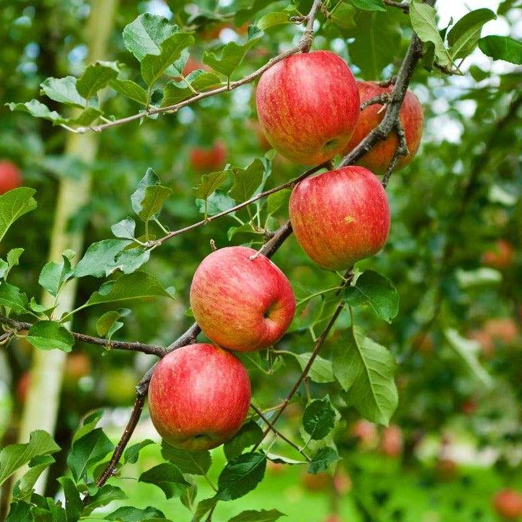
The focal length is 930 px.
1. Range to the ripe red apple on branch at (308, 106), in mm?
614 millimetres
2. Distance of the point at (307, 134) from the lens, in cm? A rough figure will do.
62 centimetres
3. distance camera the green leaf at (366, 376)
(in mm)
726 millimetres
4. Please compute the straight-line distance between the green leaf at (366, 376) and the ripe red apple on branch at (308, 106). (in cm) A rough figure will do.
23 centimetres
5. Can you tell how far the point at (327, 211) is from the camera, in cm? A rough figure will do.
63 centimetres
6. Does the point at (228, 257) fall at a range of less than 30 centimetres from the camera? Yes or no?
No
